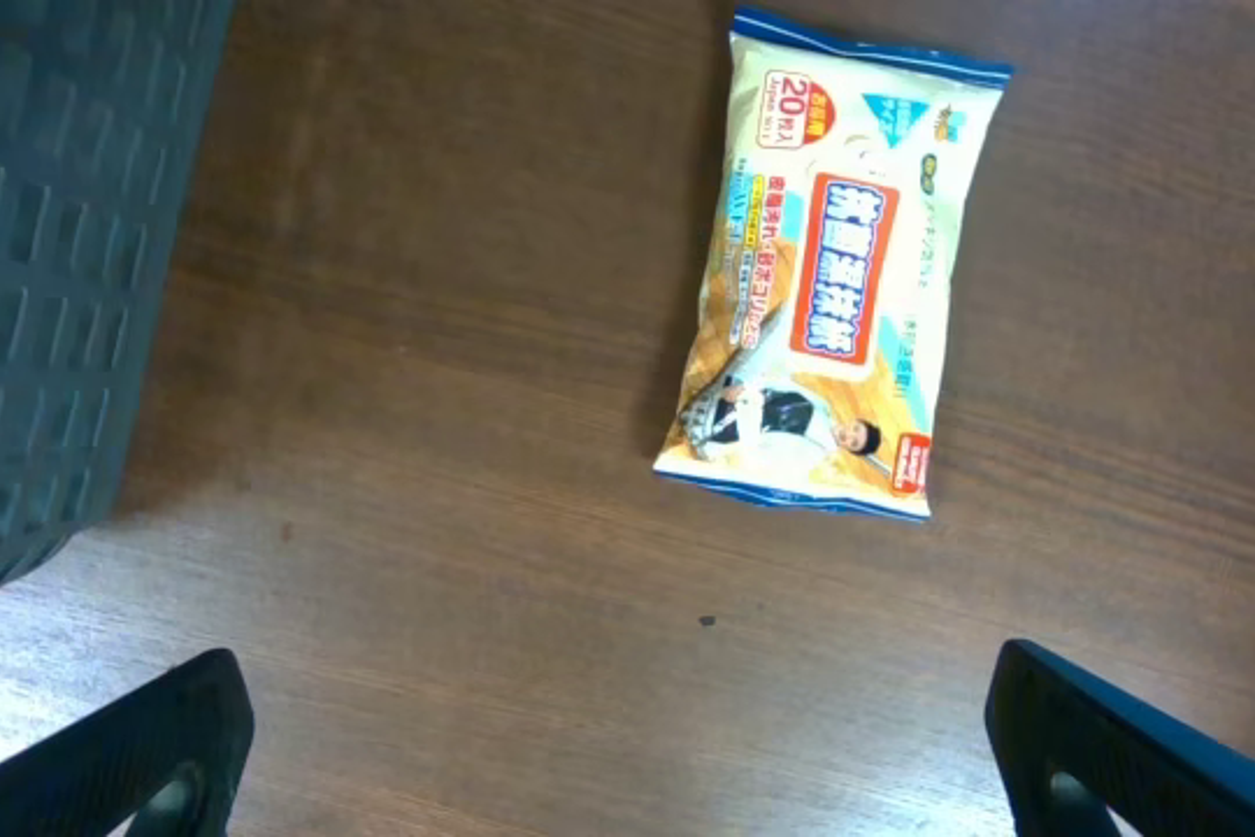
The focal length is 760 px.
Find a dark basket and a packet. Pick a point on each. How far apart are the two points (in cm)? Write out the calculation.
Dark basket: at (42, 91), depth ~ 24.4 cm
Packet: at (858, 119), depth ~ 35.2 cm
Gap in the image plane ~ 30.1 cm
Depth gap = 35.2 - 24.4 = 10.8 cm
Distance = sqrt(gap in the image plane**2 + depth gap**2) = sqrt(30.1**2 + 10.8**2) = 32.0 cm
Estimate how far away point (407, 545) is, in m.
0.378
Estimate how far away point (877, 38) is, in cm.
38.5
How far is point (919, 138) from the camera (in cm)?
35.6
